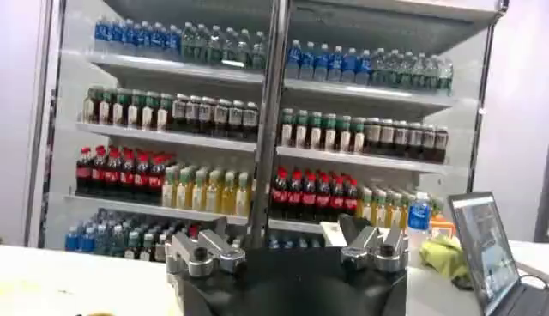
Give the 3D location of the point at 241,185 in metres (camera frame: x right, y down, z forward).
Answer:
(-0.179, 0.110, 1.404)

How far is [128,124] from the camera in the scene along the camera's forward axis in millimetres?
1416

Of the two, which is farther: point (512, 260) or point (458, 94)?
point (458, 94)

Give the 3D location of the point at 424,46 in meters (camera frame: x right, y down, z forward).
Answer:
(0.847, -0.674, 1.629)

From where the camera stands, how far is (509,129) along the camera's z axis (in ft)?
6.306

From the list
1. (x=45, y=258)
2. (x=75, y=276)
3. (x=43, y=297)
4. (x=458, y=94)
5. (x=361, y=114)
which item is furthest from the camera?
(x=361, y=114)

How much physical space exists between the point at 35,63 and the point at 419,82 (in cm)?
251.8

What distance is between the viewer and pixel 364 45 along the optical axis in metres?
1.675

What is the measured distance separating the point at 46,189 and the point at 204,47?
99.2cm

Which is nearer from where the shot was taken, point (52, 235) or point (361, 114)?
point (52, 235)

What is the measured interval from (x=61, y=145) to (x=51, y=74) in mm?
1035

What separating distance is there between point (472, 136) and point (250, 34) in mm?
1202

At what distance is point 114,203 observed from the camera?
4.407 feet

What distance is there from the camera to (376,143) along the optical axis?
1.449 meters

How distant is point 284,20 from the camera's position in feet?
4.211

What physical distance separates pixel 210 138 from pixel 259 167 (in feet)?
0.956

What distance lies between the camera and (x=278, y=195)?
1.389 metres

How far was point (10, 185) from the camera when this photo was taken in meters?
1.992

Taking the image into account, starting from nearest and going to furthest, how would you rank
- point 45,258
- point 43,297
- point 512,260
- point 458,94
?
point 43,297
point 45,258
point 512,260
point 458,94

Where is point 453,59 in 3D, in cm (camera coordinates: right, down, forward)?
(96.6, -57.0, 154.7)

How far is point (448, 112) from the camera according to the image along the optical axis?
1613 millimetres

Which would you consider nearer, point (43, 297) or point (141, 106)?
point (43, 297)

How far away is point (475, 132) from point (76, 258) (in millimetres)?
1590
